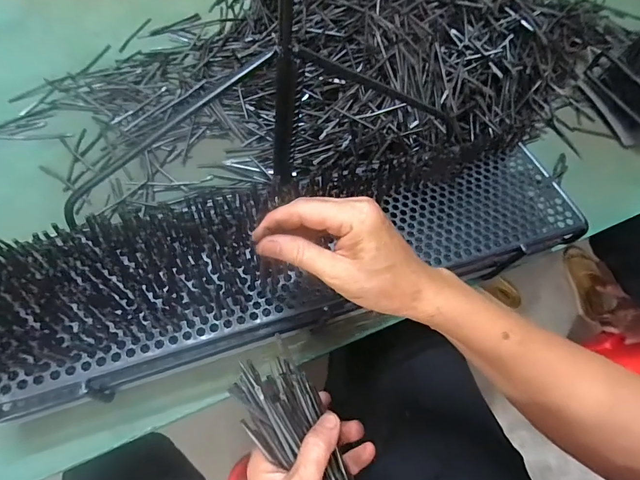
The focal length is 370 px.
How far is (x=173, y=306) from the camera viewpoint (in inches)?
12.42

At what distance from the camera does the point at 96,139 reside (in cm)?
49.4

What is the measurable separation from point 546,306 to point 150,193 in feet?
4.011

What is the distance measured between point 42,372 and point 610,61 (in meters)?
0.861

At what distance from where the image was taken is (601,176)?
58.5 cm

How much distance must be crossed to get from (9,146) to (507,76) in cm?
70.5

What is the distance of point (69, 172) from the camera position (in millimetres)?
464

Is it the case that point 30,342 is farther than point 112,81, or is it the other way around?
point 112,81

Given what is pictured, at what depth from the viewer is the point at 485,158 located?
0.456 m

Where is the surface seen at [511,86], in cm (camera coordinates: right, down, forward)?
(28.1, -22.6, 57.3)

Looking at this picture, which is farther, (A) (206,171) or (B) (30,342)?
(A) (206,171)

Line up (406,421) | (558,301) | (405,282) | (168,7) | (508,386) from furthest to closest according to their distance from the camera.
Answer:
(558,301)
(168,7)
(406,421)
(508,386)
(405,282)

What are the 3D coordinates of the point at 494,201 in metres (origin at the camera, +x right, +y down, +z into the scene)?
(0.191, -0.043, 0.426)

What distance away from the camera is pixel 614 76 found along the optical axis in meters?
0.623

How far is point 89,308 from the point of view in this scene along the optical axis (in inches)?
11.71

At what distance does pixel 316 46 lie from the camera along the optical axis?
52.3cm

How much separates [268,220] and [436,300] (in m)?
0.126

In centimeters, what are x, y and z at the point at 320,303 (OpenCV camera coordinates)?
(0.0, 5.9, 34.3)

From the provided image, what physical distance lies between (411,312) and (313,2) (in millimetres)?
505

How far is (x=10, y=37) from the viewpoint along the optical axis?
0.581 metres

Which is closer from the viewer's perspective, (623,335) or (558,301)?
(623,335)

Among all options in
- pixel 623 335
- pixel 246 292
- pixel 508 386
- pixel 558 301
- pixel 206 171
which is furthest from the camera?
pixel 558 301

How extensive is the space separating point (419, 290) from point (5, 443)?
0.393m
